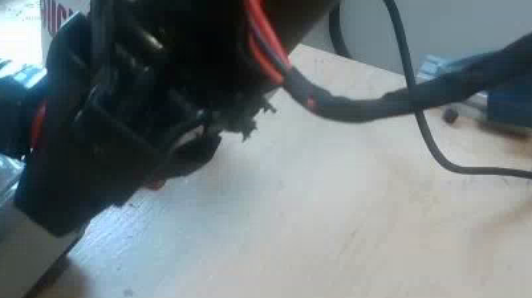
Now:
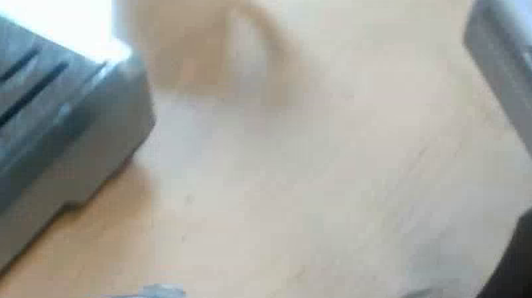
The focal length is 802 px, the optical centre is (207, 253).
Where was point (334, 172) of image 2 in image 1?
[272, 256]
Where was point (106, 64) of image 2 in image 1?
hidden
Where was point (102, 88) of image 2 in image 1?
hidden
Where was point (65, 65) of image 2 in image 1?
out of view
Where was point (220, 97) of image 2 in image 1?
[154, 195]
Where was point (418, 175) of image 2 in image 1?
[353, 253]
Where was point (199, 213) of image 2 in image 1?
out of view
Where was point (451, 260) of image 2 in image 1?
out of view
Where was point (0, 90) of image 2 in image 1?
out of view
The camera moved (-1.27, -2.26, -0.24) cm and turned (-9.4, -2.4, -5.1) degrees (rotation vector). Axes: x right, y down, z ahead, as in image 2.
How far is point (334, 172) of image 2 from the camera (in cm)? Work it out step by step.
In image 1: (272, 256)
Lens distortion: small
Corrected for the turn = (272, 256) rotated by (9.4, 2.4, 5.1) degrees = (312, 131)
Parallax in y = 131 - 172 = -41 px
Pixels from centre = 131 - 253 = -122 px
Depth = (focal length * move down - pixels from centre * move ahead) / parallax = (802 * (-2.26) - (-122) * (-0.24)) / (-41) = (-1812.52 - 29.28) / (-41) = -1841.8 / (-41) = 44.9 cm
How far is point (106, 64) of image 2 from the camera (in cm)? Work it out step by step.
In image 1: hidden, so can't triangulate
Depth ~ 38.0 cm
